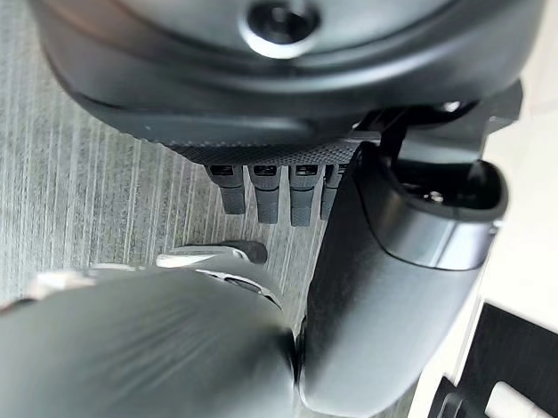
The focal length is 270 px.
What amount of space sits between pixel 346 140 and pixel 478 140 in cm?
3.1

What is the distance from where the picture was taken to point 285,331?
9.8cm

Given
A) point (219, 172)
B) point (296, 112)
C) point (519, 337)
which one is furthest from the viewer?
point (519, 337)

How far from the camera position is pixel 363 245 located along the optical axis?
0.196 feet

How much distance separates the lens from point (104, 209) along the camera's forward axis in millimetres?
564

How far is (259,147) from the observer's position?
86 millimetres

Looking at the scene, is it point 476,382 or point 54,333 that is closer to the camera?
point 54,333

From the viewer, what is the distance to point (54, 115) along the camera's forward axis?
0.534m

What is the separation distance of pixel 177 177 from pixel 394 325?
567mm

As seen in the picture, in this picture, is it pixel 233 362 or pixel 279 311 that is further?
pixel 279 311

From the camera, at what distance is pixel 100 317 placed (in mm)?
68

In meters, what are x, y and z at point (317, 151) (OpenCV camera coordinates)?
(0.012, -0.018, 0.086)

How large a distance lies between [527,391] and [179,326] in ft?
2.229

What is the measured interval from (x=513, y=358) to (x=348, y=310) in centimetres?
65.9

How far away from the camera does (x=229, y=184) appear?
15.3cm

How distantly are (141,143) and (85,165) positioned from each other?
0.381ft

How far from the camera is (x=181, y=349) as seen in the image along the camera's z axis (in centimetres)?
7.0

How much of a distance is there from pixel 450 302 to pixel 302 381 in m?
0.061

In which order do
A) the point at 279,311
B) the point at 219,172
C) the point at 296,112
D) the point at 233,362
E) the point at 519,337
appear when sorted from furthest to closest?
the point at 519,337
the point at 219,172
the point at 279,311
the point at 233,362
the point at 296,112

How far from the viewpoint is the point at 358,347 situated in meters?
0.071

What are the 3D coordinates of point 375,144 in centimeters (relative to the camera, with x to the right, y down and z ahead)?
(2.3, -1.5, 6.4)

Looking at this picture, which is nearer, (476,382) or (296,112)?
(296,112)

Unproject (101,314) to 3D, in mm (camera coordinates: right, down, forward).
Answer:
(-45, 27, 69)
